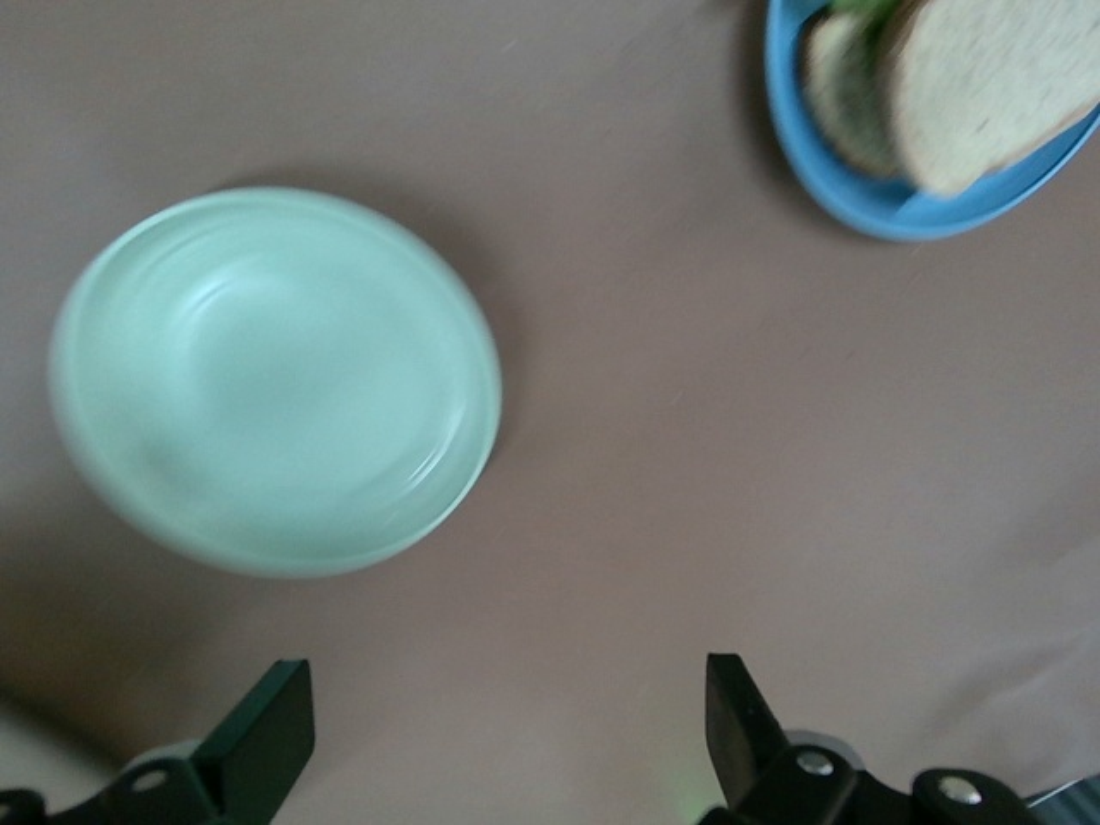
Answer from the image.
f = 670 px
If I flick the mint-green plate at (x=277, y=370) sideways toward whichever left-or-right border of the image is closest, does it go right or left? left
If you covered the half of the photo that doesn't show the bread slice at (x=983, y=78), which half would stay visible, left or right? right
